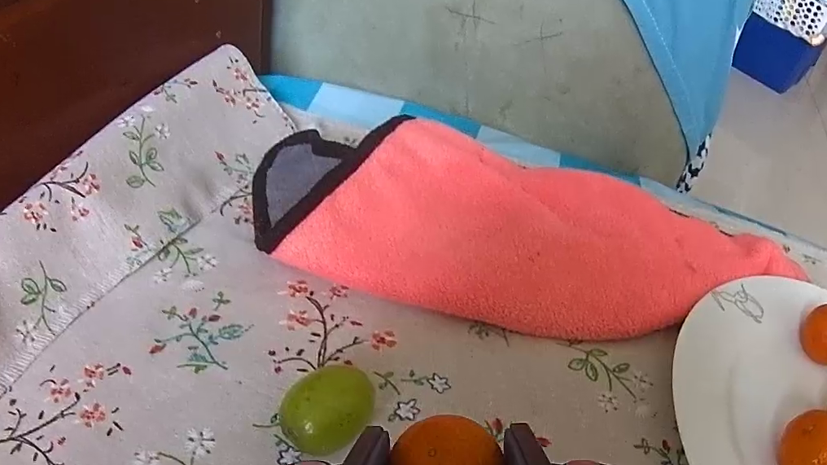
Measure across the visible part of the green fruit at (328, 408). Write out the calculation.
Physical size ≈ 3.6 cm
Opposite edges: (284, 437), (370, 381)
Apparent size = √((370 - 284)² + (437 - 381)²) = 103 px
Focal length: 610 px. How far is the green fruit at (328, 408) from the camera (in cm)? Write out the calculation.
Depth = focal length · physical size / apparent size = 610 · 3.6 / 103 = 21.3 cm
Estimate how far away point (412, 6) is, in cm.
37.9
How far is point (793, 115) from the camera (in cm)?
143.6
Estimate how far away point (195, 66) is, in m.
0.324
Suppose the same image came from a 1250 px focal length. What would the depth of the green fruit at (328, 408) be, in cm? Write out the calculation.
Depth = focal length · physical size / apparent size = 1250 · 3.6 / 103 = 43.7 cm
